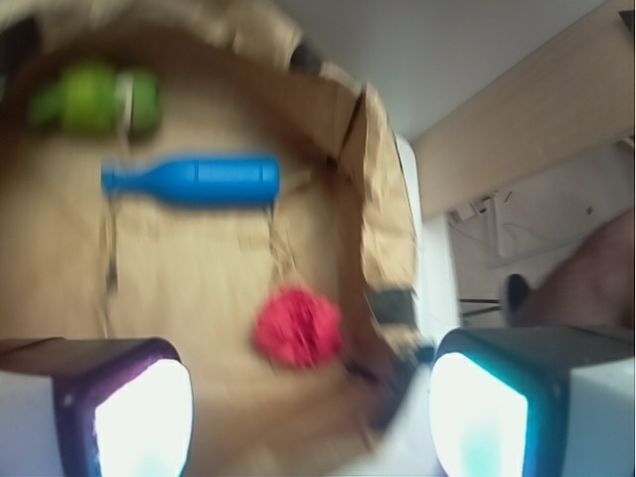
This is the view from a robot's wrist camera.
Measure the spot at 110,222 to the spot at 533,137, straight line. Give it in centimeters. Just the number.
27.9
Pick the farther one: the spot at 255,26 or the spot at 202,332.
spot at 202,332
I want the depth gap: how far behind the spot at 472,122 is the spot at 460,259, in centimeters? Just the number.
80.1
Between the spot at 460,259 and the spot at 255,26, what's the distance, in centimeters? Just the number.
103.5
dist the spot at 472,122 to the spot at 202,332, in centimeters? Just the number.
24.9
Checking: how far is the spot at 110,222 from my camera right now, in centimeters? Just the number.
20.8
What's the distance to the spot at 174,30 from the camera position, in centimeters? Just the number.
18.5
